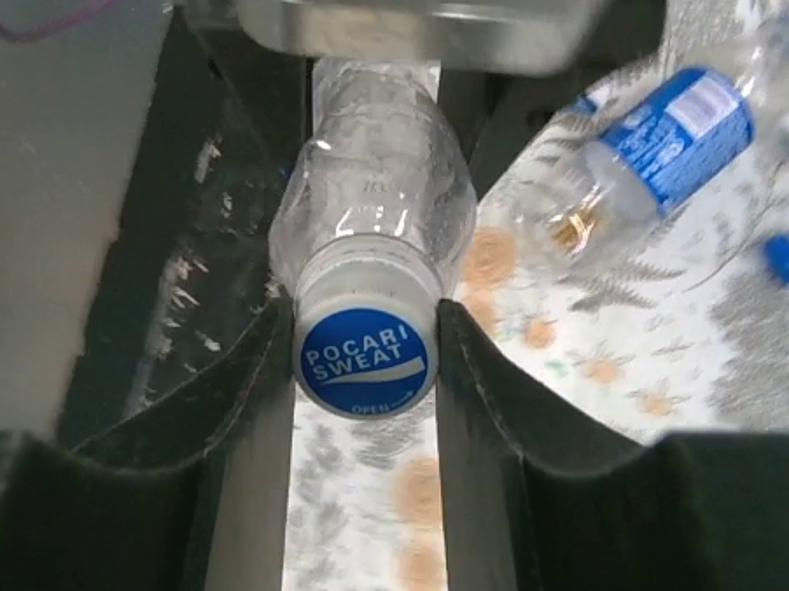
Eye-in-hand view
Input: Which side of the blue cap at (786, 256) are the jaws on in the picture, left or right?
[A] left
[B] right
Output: A
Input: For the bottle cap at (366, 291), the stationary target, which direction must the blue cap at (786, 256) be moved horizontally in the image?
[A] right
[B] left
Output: B
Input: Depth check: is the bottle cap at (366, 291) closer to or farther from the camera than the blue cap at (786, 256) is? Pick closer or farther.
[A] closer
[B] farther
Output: A
